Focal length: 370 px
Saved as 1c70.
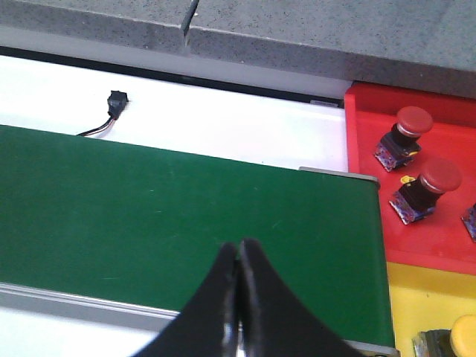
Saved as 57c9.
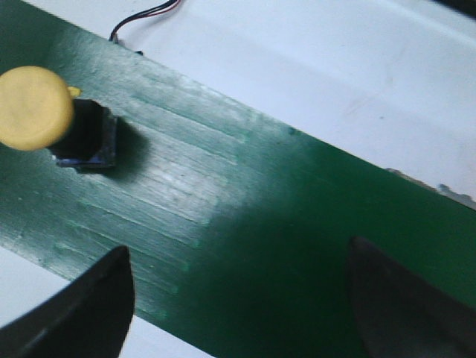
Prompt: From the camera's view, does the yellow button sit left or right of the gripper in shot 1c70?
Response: right

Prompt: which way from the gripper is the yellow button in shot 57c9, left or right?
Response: left

